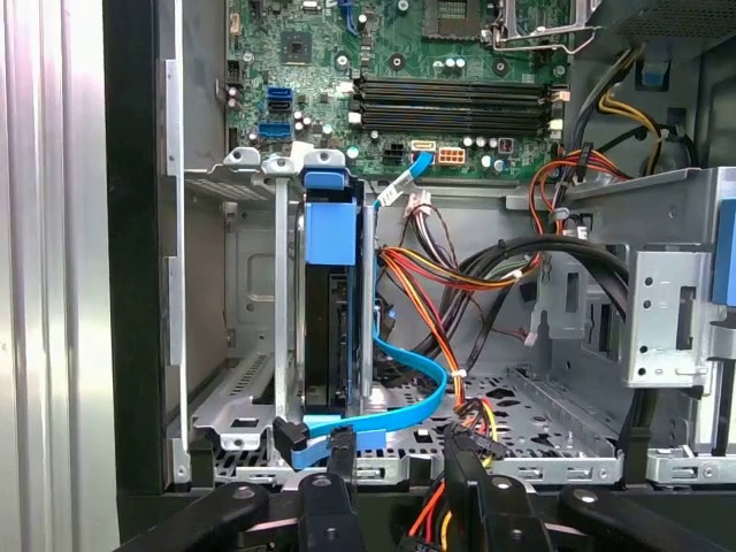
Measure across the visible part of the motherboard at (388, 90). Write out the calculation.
Actual span: about 23.9 cm
Opposite edges: (225, 90), (562, 90)
Apparent span = 562 - 225 = 337 px
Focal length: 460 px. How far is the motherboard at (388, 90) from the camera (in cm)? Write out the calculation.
Depth = focal length * actual span / apparent span = 460 * 23.9 / 337 = 32.6 cm
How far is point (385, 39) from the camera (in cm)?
32.7
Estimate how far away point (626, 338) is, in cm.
20.5
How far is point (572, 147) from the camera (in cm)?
33.1
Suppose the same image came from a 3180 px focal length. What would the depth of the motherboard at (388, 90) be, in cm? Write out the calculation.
Depth = focal length * actual span / apparent span = 3180 * 23.9 / 337 = 225.5 cm
